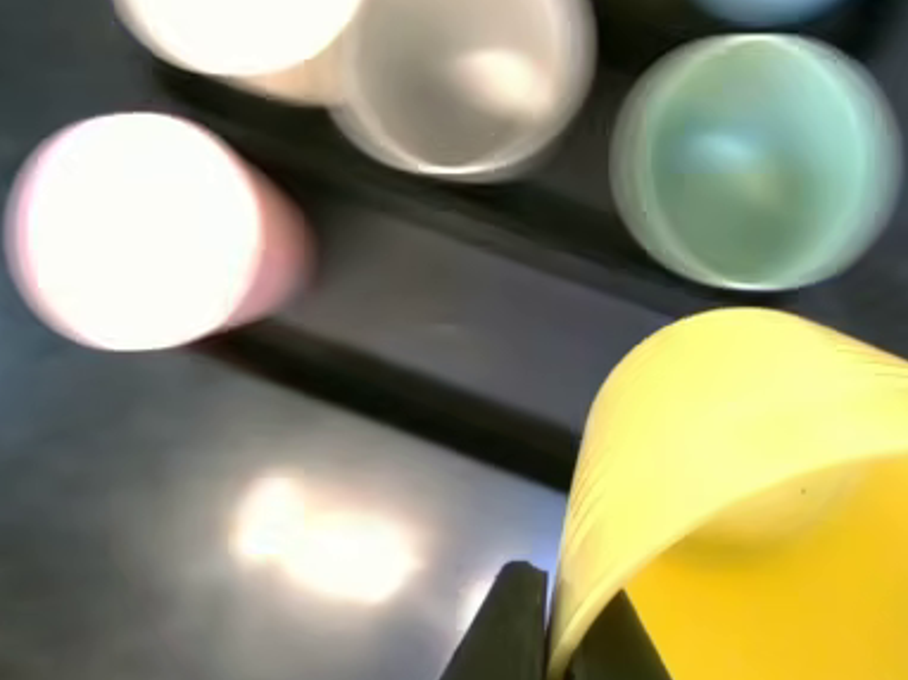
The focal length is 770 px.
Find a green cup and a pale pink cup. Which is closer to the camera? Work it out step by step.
Green cup: pixel (740, 139), depth ≈ 26.9 cm
Pale pink cup: pixel (155, 234), depth ≈ 24.4 cm
Comparison: 24.4 < 26.9
Closer to the camera: pale pink cup
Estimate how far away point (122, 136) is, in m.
0.242
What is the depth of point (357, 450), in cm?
33.3
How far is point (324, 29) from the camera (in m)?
0.236
